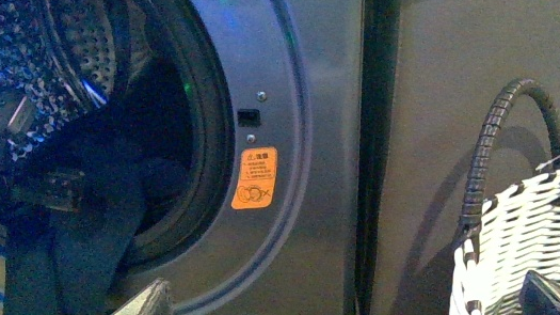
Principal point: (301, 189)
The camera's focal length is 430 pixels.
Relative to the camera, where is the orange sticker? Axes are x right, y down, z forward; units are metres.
(-0.040, -0.010, 0.372)
